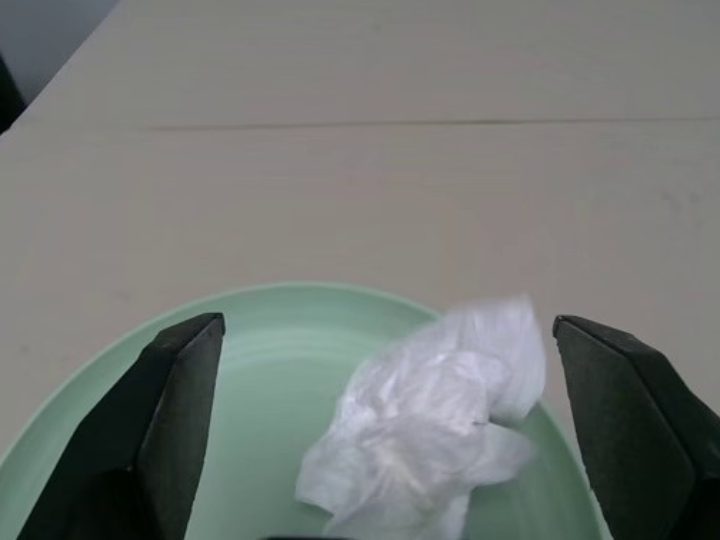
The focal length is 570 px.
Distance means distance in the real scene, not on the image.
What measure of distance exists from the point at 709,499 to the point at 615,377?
0.082 ft

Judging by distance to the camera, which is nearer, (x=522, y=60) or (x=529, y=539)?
(x=529, y=539)

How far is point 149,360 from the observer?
90 millimetres

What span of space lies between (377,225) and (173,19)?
0.380 metres

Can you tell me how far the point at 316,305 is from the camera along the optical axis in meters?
0.240

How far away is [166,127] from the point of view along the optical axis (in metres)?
0.399

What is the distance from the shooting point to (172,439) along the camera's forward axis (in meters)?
0.084

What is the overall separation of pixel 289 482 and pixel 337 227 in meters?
0.149

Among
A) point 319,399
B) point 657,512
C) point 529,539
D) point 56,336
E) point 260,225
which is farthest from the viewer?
point 260,225

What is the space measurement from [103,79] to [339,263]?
1.021 ft

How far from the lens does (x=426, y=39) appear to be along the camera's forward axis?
1.554ft

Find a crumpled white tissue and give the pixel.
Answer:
(429, 410)

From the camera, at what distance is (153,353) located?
0.299 ft

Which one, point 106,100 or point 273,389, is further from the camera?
point 106,100

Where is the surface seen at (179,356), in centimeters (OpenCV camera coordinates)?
(-3.0, 1.4, 9.1)

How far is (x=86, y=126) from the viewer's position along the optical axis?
0.408 metres

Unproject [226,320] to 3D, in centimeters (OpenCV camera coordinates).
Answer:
(-5.7, 2.1, 23.9)

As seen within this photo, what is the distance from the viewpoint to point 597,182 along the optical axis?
0.325 m
